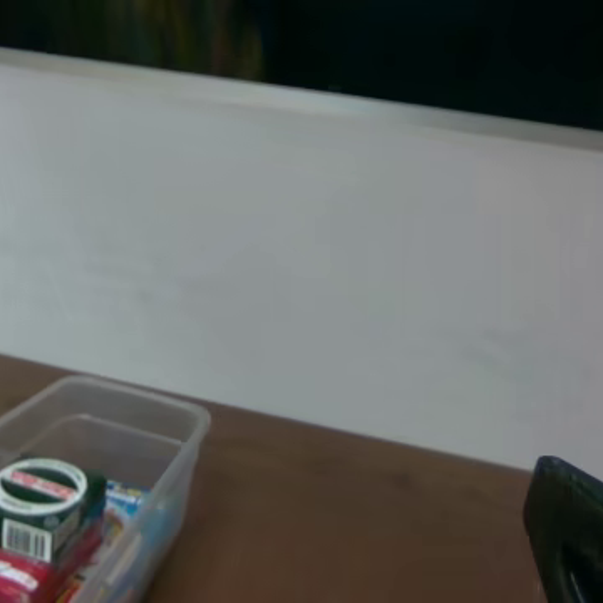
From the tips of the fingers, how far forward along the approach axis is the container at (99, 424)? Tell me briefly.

The approach-axis offset between the TCP and the container at (99, 424) is 28.6 centimeters.

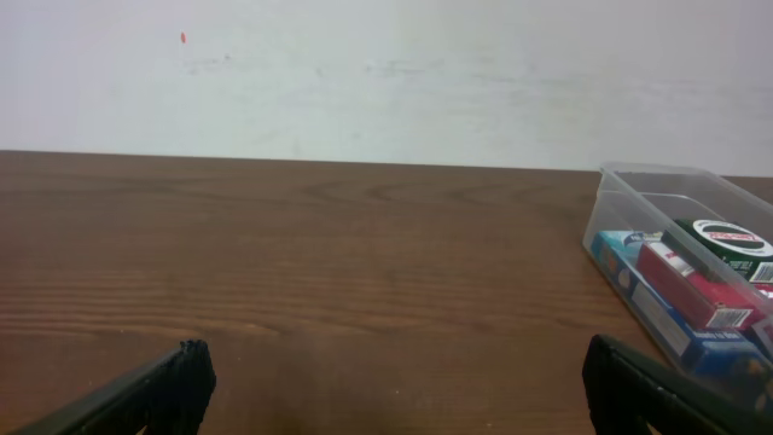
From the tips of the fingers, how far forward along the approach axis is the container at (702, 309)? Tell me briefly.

The approach-axis offset between the TCP and the container at (702, 309) is 17.0 centimeters.

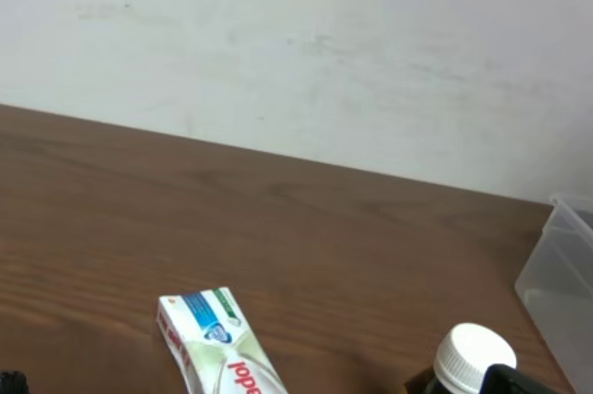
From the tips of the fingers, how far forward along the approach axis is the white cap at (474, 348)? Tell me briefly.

The approach-axis offset between the TCP and the white cap at (474, 348) is 9.2 centimeters.

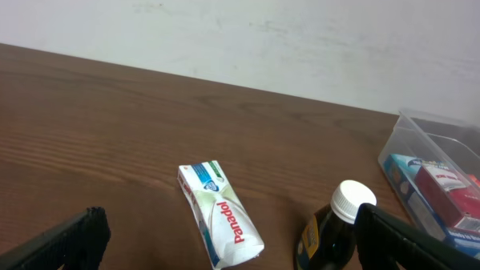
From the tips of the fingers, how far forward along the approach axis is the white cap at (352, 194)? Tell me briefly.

The approach-axis offset between the TCP and the white cap at (352, 194) is 9.1 centimeters.

